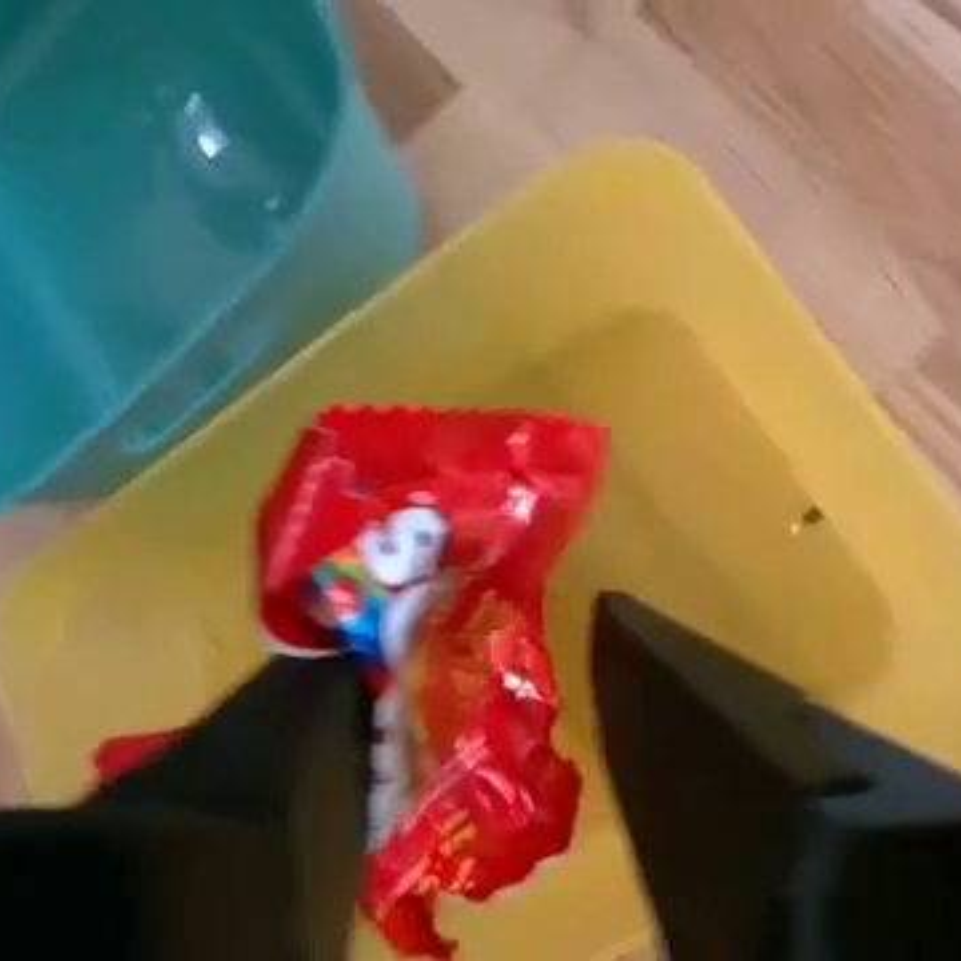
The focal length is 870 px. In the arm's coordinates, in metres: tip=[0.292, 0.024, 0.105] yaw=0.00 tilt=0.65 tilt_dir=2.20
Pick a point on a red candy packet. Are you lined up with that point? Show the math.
Red candy packet: at (425, 508)
Going straight down, the gripper lands at: (498, 626)
Offset right in the image ≈ -0.004 m
Offset up in the image ≈ 0.013 m
Image right, in the arm's axes = (cos(yaw), sin(yaw)) = (cos(0.00), sin(0.00)) = (1.000, 0.000)
Image up, in the arm's axes = (-sin(yaw), cos(yaw)) = (0.000, 1.000)
Move = offset right × image right + offset up × image up = -0.004 × (1.000, 0.000) + 0.013 × (0.000, 1.000) = (-0.004, 0.013) m
New position = tip + move = (0.292, 0.024) + (-0.004, 0.013) = (0.288, 0.037) m
Distance to move = √((-0.004)² + 0.013²) = 0.014 m
Lined up (within 0.02 m)? 0.014 < 0.02, so yes
